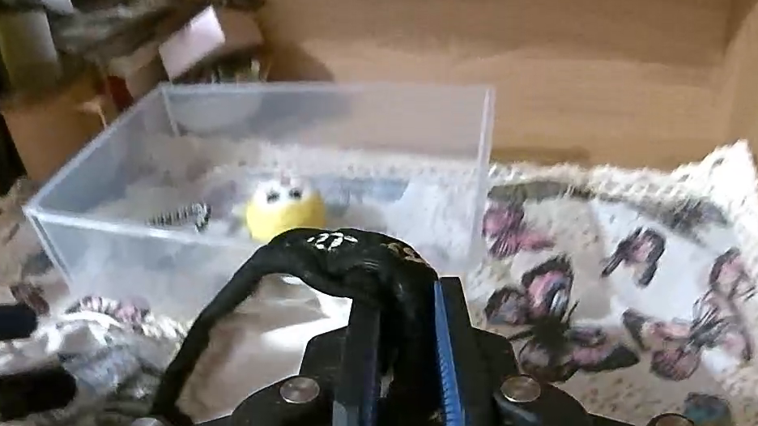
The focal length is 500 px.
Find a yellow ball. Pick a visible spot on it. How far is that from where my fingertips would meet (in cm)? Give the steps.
Where the fingertips would meet: pixel (405, 310), depth ≈ 12.9 cm
Yellow ball: pixel (287, 209), depth ≈ 27.9 cm
Ahead = object depth − fingertip depth = 27.9 − 12.9 = 15.0 cm
Right of the fingertips ≈ -6.6 cm
Down from the fingertips ≈ -1.5 cm
Straight-line distance = √(ahead² + right² + down²) = √(15.0² + (-6.6)² + (-1.5)²) = 16.5 cm
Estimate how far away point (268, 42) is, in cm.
46.3
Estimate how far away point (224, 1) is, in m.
0.403
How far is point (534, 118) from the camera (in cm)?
44.6
